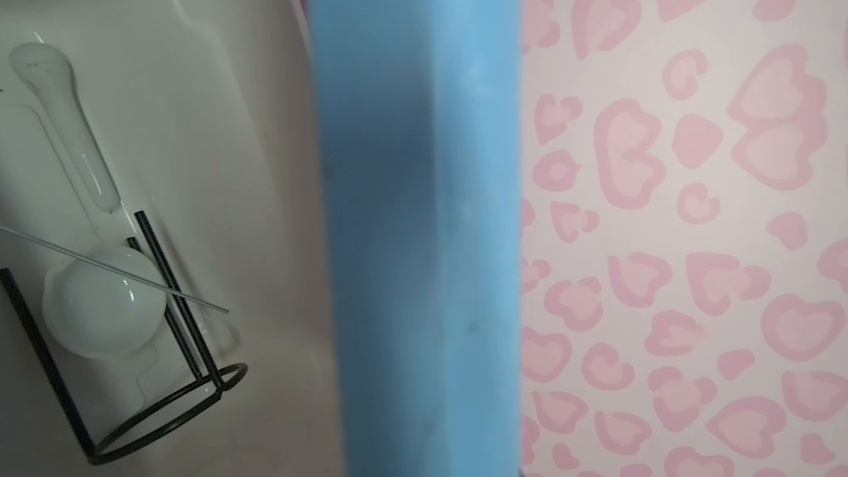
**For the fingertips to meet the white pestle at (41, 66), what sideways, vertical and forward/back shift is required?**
Left 24.5 cm, then up 6.2 cm, then forward 19.8 cm

